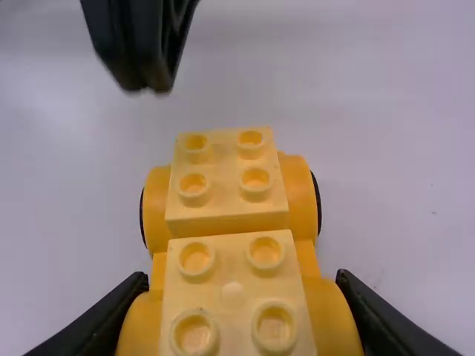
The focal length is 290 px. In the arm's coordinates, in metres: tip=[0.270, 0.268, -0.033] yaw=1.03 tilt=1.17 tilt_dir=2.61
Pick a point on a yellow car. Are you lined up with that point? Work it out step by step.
Yellow car: pixel (234, 290)
Spot straight below the gripper: (240, 288)
Offset right in the picture: about -0.001 m
Offset up in the picture: about -0.012 m
Picture right, in the arm's axes = (cos(yaw), sin(yaw)) = (cos(1.03), sin(1.03)) = (0.515, 0.857)
Picture up, in the arm's axes = (-sin(yaw), cos(yaw)) = (-0.857, 0.515)
Move = offset right * picture right + offset up * picture up = -0.001 * (0.515, 0.857) + (-0.012) * (-0.857, 0.515) = (0.010, -0.007) m
Target = tip + move = (0.270, 0.268) + (0.010, -0.007) = (0.280, 0.261) m
Distance to move = sqrt(0.010^2 + (-0.007)^2) = 0.012 m
Lined up (within 0.02 m)? 0.012 < 0.02, so yes
